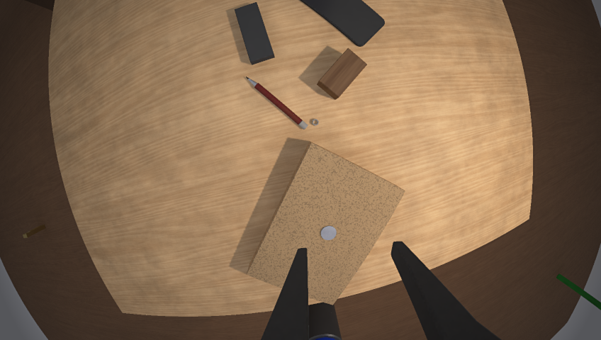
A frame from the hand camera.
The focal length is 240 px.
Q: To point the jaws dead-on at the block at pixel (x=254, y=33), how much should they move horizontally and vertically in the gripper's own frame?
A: 95 mm to the left; 152 mm up
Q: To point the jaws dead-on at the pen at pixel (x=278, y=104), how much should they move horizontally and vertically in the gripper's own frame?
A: 56 mm to the left; 37 mm up
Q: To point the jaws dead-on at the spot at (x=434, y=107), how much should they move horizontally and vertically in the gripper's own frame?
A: 217 mm to the right; 43 mm up
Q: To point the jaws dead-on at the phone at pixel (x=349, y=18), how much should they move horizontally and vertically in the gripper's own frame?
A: 58 mm to the right; 185 mm up
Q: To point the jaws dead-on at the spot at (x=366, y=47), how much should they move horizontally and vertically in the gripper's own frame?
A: 87 mm to the right; 135 mm up
